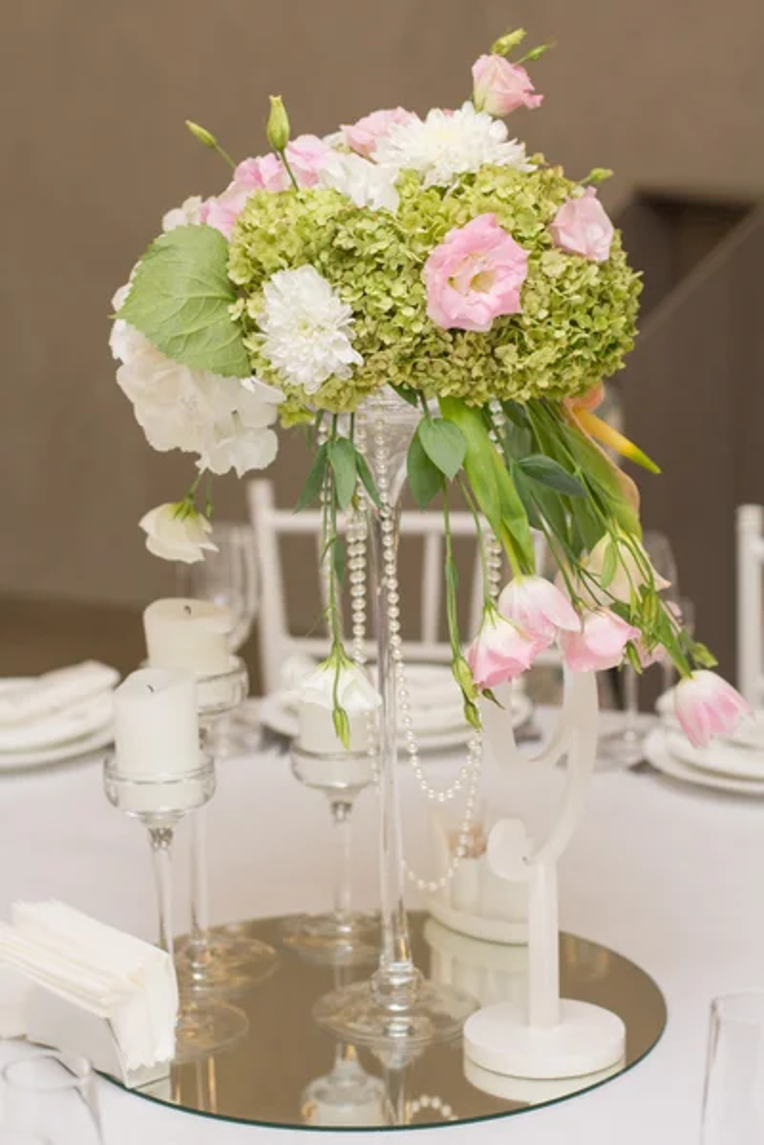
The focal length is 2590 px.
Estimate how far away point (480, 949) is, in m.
2.01
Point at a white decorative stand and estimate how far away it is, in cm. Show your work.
Location: (514, 859)
Endpoints: (541, 1077), (568, 676)
Span in pixels = sqrt((568 - 541)^2 + (1077 - 676)^2) = 402 px
True span ≈ 28.2 cm
Depth = focal length * true span / span in pixels = 2590 * 28.2 / 402 = 181.7 cm
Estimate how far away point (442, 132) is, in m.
1.72
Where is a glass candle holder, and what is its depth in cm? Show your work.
Location: (203, 939)
Endpoints: (218, 993), (233, 657)
Span in pixels = sqrt((233 - 218)^2 + (993 - 657)^2) = 336 px
True span ≈ 25.8 cm
Depth = focal length * true span / span in pixels = 2590 * 25.8 / 336 = 198.9 cm
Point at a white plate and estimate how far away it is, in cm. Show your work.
Location: (426, 741)
Endpoints: (258, 716), (526, 722)
Span in pixels = sqrt((526 - 258)^2 + (722 - 716)^2) = 268 px
True span ≈ 27.3 cm
Depth = focal length * true span / span in pixels = 2590 * 27.3 / 268 = 263.8 cm
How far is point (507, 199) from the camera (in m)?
1.70
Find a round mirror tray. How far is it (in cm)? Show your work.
Location: (358, 1079)
Endpoints: (136, 1090), (659, 999)
Span in pixels = sqrt((659 - 136)^2 + (1090 - 999)^2) = 531 px
True span ≈ 37.1 cm
Depth = focal length * true span / span in pixels = 2590 * 37.1 / 531 = 181.0 cm
